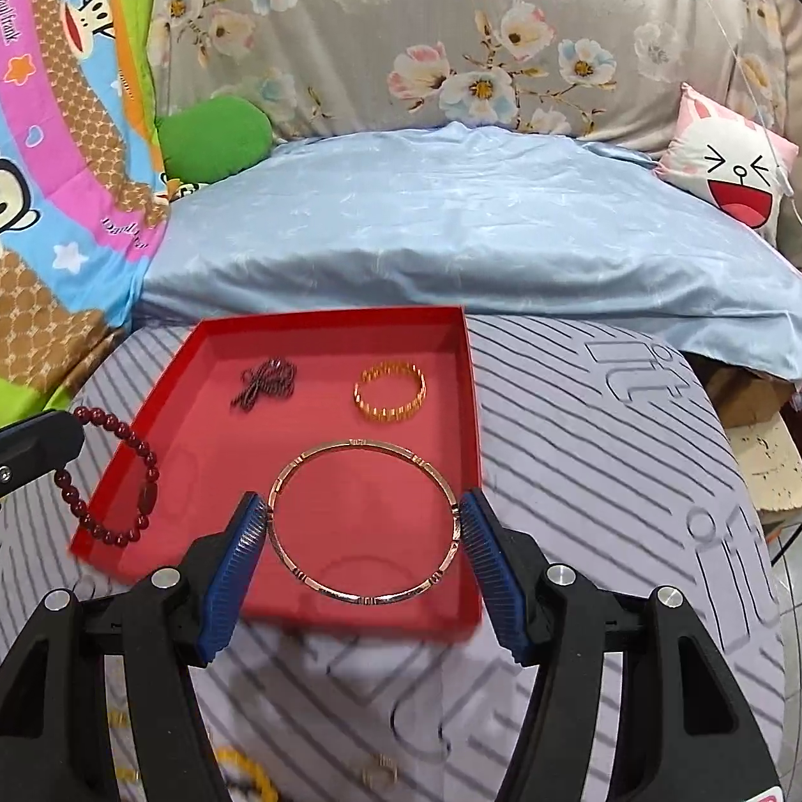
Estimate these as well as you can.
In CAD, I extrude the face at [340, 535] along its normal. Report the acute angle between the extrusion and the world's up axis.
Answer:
2 degrees
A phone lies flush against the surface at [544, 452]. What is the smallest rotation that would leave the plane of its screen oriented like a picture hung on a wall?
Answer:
90 degrees
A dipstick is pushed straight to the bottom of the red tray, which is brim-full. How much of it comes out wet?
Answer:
0.04 m
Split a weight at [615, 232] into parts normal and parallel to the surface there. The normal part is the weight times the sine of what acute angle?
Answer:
90 degrees
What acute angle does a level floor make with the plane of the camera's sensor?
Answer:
44 degrees
